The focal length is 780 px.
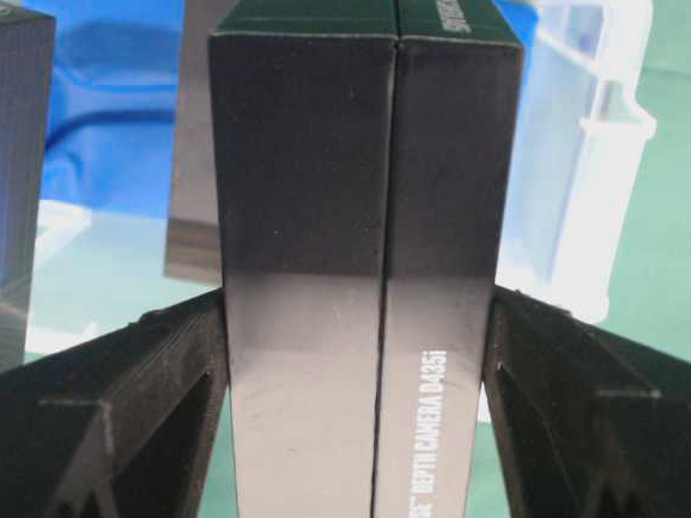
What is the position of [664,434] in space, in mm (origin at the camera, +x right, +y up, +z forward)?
(34, -19, 84)

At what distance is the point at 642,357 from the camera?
0.11m

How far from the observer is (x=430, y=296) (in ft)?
0.46

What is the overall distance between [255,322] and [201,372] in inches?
0.55

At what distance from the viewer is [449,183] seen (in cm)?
13.0

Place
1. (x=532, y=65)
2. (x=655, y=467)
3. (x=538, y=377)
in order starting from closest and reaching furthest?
(x=655, y=467), (x=538, y=377), (x=532, y=65)

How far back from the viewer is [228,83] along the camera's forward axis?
12.0cm

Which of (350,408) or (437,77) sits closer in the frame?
(437,77)

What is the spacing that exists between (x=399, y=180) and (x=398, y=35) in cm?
2.4

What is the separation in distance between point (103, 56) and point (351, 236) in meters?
0.40

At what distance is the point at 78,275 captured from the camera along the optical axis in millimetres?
526

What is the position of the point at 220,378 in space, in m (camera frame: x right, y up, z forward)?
(-0.024, -0.023, 0.152)

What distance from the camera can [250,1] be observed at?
13.6 centimetres

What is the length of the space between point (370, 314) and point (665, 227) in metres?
0.37

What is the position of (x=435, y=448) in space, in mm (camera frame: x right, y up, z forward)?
(18, -39, 159)

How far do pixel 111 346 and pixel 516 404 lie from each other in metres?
0.07

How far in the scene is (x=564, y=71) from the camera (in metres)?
0.36

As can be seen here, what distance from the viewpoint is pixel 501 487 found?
1.784ft

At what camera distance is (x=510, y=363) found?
0.13m

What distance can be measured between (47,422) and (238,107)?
0.187 feet

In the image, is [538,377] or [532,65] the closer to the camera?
[538,377]

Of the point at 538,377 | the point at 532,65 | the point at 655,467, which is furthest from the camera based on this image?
the point at 532,65

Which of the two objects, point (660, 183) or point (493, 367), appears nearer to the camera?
point (493, 367)
